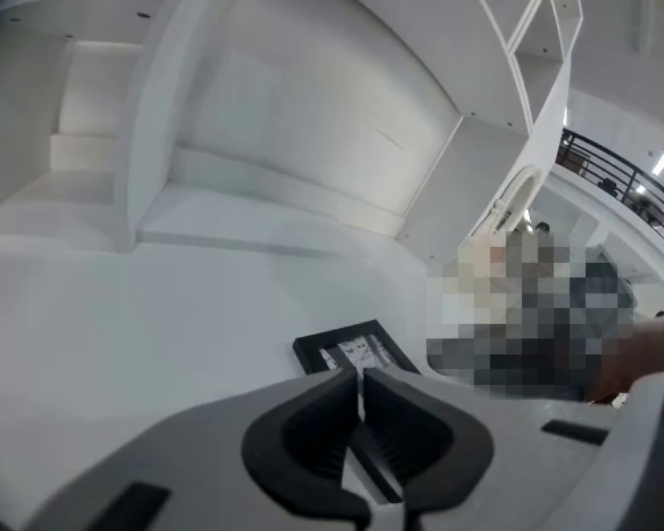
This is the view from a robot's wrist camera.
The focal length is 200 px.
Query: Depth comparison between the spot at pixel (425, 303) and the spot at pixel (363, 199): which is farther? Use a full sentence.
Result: When the spot at pixel (425, 303) and the spot at pixel (363, 199) are compared by camera distance, the farther is the spot at pixel (363, 199).
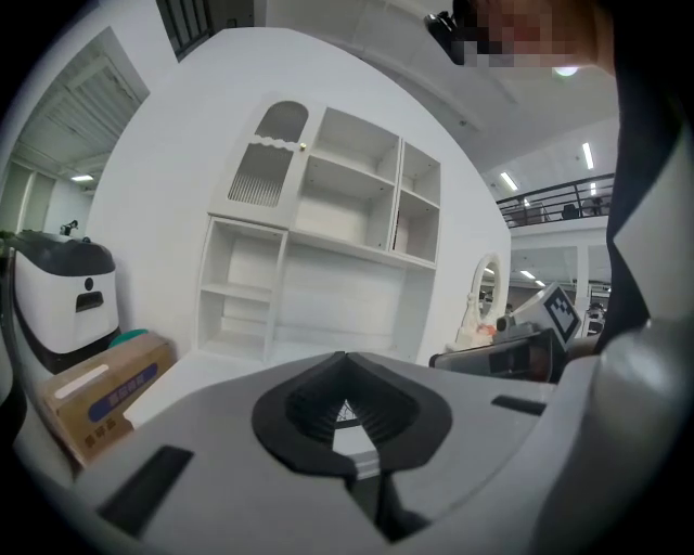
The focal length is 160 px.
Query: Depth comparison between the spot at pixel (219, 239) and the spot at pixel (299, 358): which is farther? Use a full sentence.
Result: When the spot at pixel (219, 239) and the spot at pixel (299, 358) are compared by camera distance, the farther is the spot at pixel (299, 358).
